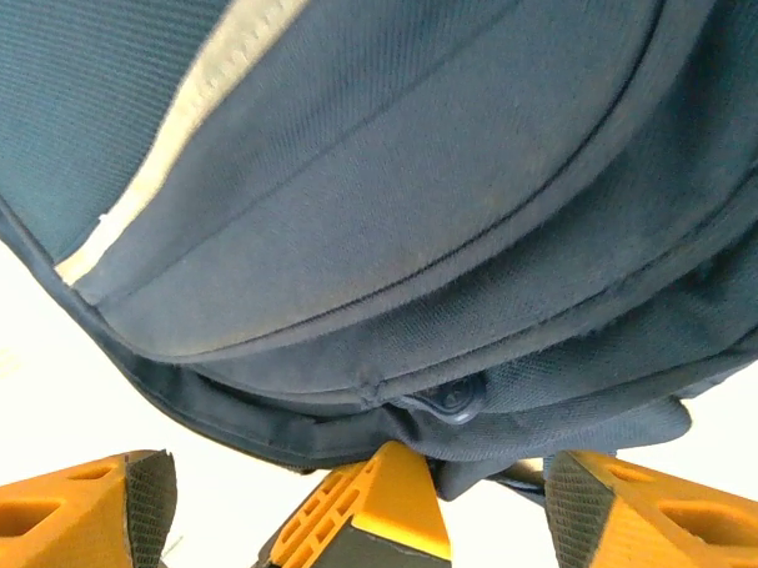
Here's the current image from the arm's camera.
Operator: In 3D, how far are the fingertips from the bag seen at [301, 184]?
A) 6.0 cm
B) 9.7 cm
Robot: A
